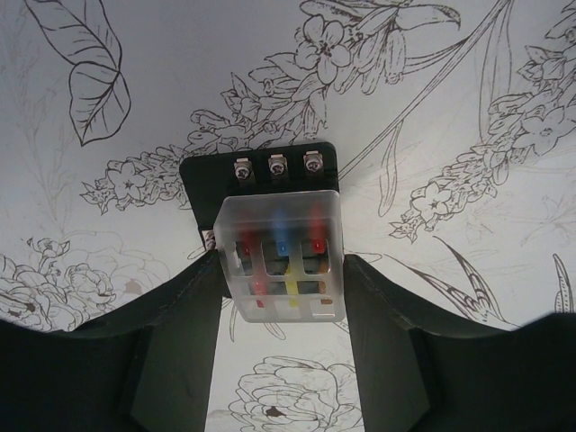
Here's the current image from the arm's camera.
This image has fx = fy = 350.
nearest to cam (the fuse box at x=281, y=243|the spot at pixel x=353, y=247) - the fuse box at x=281, y=243
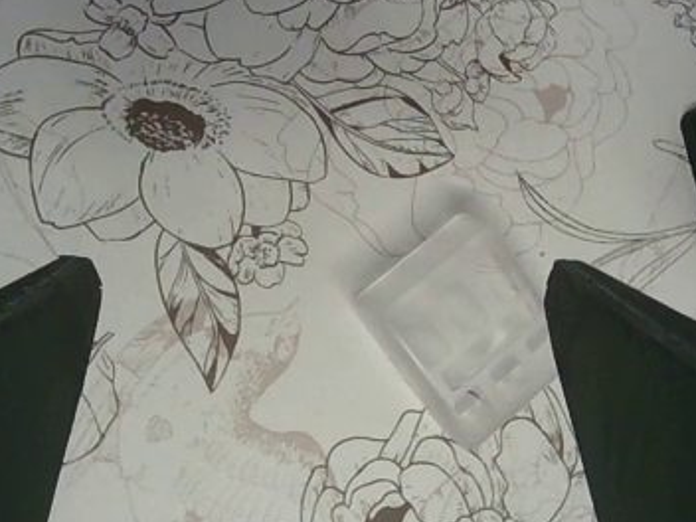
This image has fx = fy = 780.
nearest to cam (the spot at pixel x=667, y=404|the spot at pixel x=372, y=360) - the spot at pixel x=667, y=404
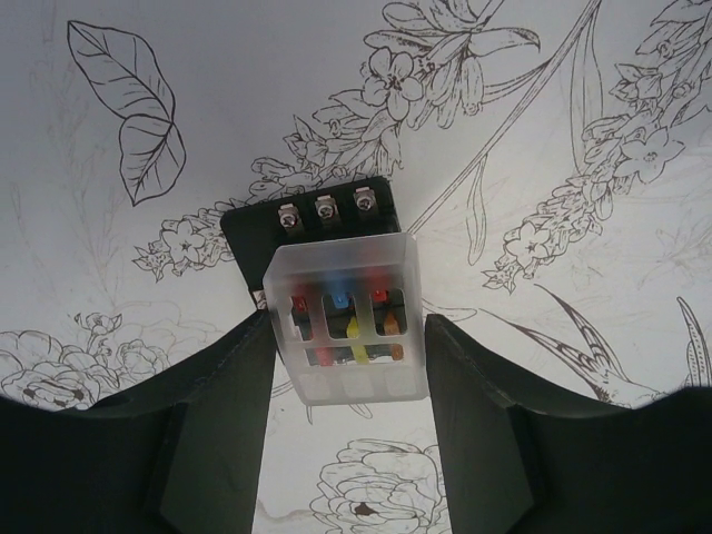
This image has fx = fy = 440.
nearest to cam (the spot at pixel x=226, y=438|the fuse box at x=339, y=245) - the spot at pixel x=226, y=438
